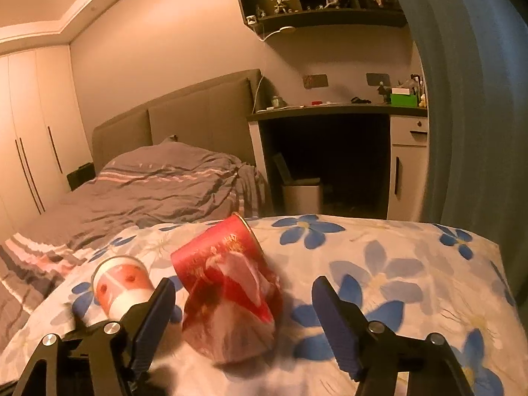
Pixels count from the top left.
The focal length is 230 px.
What is the distance between the camera and the desk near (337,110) (m)? Leave out the unit.

0.956

The red-and-white wrapper — how wide is it in reality (m)? Leave out the unit.

0.061

Which is farther away in this picture, the grey bed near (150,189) or the red-and-white wrapper?

grey bed

